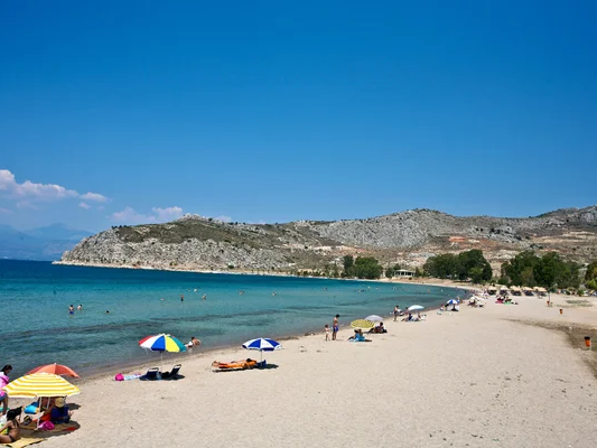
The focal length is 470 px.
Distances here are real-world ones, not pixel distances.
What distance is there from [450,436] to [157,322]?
33.1m

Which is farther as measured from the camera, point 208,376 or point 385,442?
point 208,376

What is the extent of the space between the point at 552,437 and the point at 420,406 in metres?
3.93

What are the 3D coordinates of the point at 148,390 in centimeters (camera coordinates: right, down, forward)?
(-540, 600, 1705)

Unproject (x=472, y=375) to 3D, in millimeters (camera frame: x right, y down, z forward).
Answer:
(7403, 6484, 19927)

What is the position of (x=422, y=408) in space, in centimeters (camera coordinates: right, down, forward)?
(397, 589, 1494)

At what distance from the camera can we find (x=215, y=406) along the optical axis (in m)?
15.0

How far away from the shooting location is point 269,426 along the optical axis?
12919mm

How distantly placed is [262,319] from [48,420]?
32.9m

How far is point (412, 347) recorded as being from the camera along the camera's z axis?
91.6 ft

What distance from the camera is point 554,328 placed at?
39.8 metres

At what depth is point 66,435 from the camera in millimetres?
12113

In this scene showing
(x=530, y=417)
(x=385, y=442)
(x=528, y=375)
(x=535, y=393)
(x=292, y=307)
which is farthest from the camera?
(x=292, y=307)

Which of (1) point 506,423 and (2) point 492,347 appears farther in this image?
(2) point 492,347

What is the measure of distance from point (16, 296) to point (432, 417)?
6656cm

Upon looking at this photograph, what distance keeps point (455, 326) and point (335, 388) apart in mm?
26196

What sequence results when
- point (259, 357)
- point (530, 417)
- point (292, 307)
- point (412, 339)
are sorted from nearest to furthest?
point (530, 417)
point (259, 357)
point (412, 339)
point (292, 307)

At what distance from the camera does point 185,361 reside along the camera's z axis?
2346 centimetres

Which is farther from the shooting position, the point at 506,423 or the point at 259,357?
the point at 259,357

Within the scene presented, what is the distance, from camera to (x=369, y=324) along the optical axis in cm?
3132

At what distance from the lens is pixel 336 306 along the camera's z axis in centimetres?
6547

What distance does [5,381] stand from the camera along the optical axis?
13.5m

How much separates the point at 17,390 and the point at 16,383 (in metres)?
0.38
